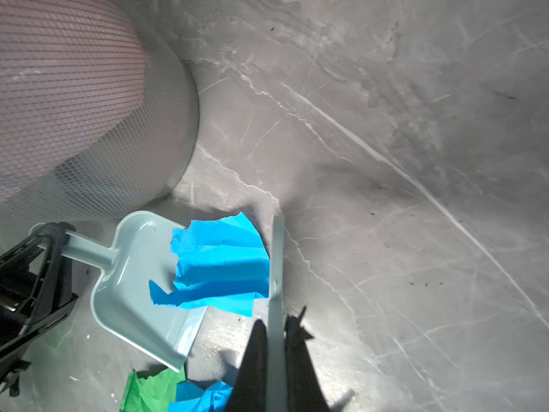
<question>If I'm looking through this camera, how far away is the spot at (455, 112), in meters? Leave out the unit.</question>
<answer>0.193</answer>
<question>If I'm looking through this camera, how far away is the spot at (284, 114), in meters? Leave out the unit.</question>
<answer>0.232</answer>
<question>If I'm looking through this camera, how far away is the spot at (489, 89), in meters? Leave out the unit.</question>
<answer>0.188</answer>
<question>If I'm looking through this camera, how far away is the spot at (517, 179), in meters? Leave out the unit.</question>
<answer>0.180</answer>
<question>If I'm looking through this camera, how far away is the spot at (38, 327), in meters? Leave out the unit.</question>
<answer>0.213</answer>
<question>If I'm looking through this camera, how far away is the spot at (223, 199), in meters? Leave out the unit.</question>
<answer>0.244</answer>
